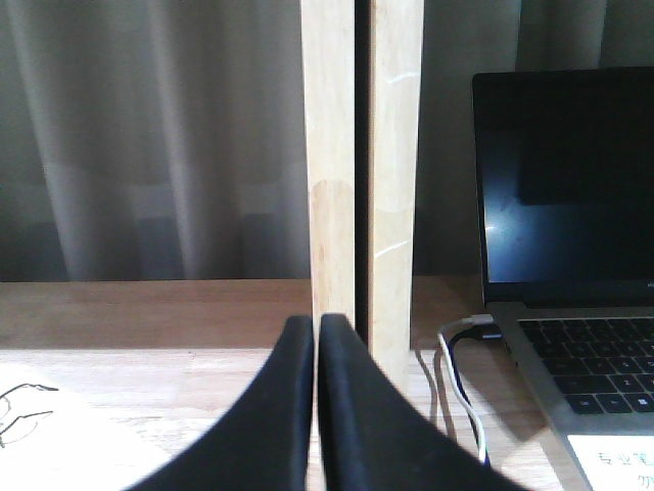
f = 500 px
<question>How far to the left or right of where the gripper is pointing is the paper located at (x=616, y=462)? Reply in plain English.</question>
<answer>Compared with the fingertips, the paper located at (x=616, y=462) sits off to the side by 175 mm right.</answer>
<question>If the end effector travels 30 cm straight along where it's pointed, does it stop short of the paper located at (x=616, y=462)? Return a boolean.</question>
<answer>False</answer>
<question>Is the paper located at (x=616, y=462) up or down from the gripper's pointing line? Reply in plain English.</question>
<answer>For pointing at the paper located at (x=616, y=462), the required vertical shift in the gripper's own frame is down.</answer>
